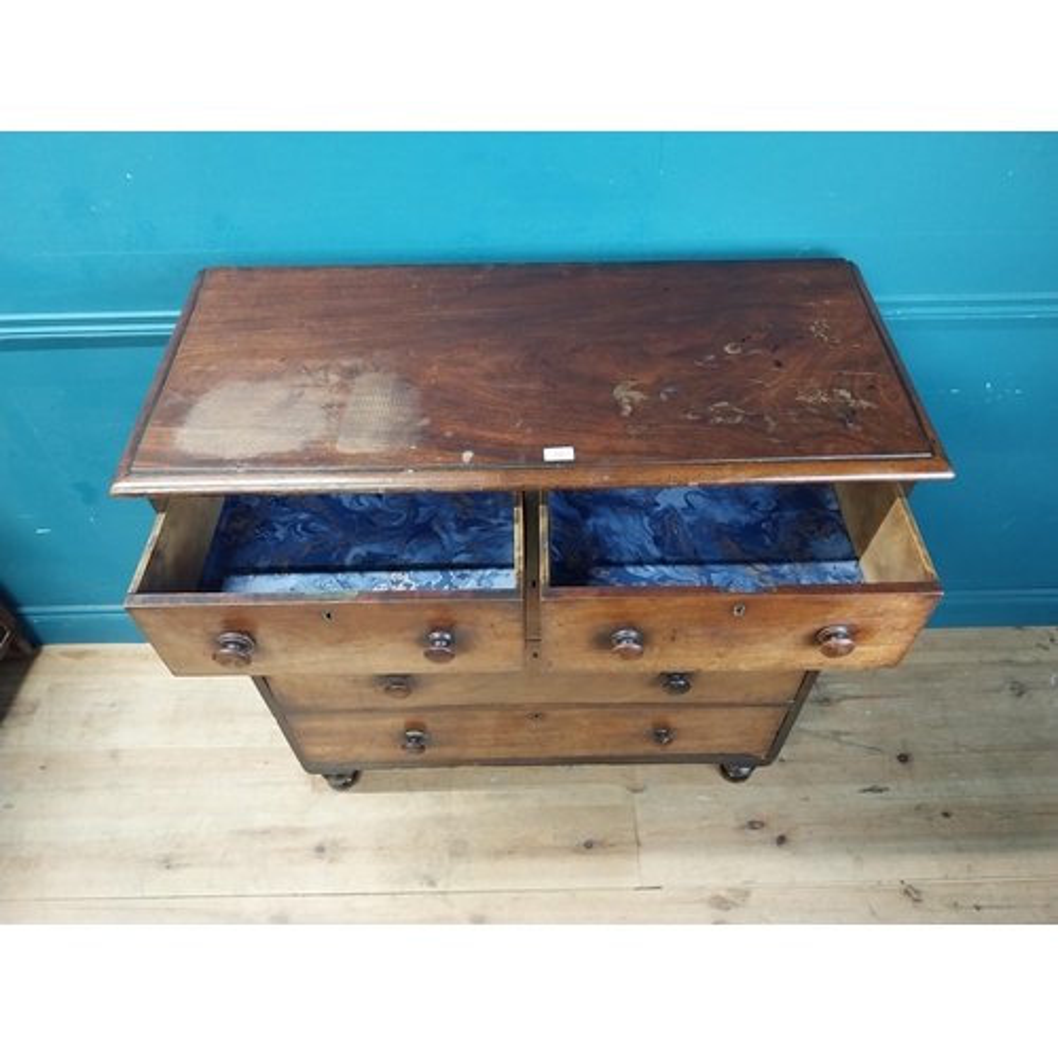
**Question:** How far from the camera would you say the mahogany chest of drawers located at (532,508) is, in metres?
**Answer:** 1.527 m

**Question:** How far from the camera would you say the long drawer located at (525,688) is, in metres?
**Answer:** 1.714 m

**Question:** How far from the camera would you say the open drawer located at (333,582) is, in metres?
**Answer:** 1.603 m

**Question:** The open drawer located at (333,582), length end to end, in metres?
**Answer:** 0.540 m

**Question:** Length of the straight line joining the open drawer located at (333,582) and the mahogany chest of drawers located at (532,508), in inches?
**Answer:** 12.3 in

